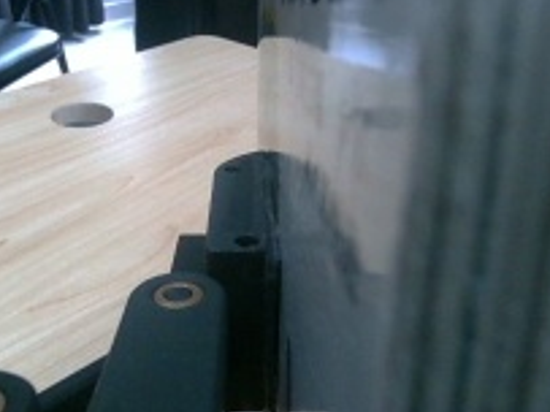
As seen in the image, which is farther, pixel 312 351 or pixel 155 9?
pixel 155 9

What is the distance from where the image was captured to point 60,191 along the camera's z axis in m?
0.37

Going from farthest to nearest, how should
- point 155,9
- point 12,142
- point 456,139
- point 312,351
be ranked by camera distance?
point 155,9 → point 12,142 → point 312,351 → point 456,139

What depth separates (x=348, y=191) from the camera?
5.8 centimetres

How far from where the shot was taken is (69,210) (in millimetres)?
354

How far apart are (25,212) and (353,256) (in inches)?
13.12

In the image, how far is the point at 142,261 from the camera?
1.046ft

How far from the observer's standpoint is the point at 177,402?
6.1 centimetres

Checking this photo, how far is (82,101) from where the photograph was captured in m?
0.49

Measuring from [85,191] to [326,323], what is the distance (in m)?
0.34

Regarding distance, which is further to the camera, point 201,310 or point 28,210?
point 28,210

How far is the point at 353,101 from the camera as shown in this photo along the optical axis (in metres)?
0.06

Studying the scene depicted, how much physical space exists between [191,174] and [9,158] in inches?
5.04

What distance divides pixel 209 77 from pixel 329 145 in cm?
51.9

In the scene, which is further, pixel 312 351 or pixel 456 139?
pixel 312 351

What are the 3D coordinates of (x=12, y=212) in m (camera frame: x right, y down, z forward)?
(-0.159, 0.004, 0.347)

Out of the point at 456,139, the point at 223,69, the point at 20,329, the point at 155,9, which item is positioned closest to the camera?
the point at 456,139

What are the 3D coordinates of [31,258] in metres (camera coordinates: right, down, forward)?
(-0.132, 0.029, 0.313)

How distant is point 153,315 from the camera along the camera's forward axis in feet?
0.25

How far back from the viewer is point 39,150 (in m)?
0.41

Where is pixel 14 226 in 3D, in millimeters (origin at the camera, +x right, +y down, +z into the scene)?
(-152, 12, 335)

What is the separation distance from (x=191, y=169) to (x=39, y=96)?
0.590 ft
